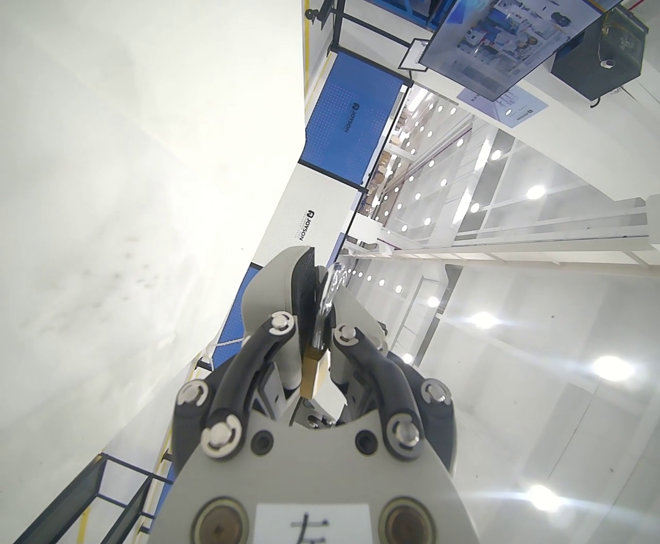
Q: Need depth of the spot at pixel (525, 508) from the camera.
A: About 11.4 ft.
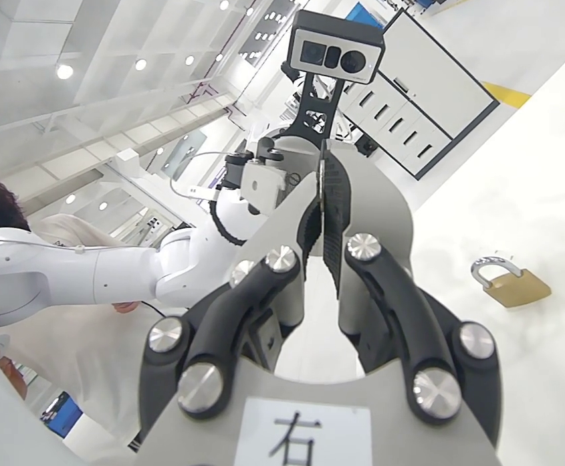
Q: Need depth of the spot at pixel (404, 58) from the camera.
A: About 5.8 ft.
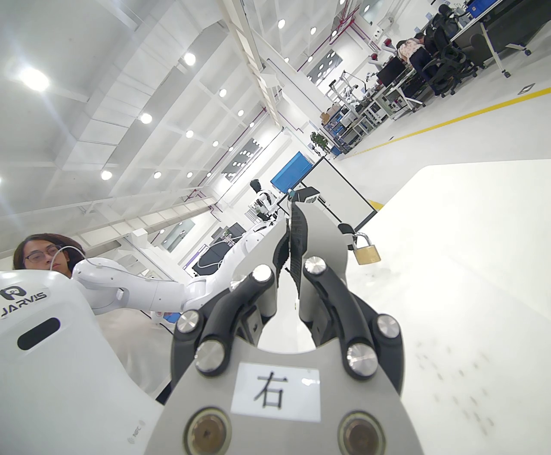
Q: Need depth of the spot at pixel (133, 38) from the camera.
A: About 7.5 ft.
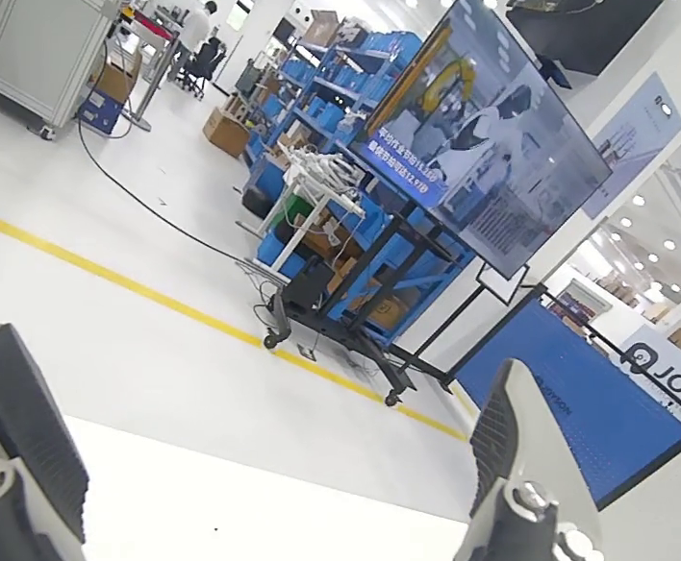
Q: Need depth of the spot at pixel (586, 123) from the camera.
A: About 10.9 ft.
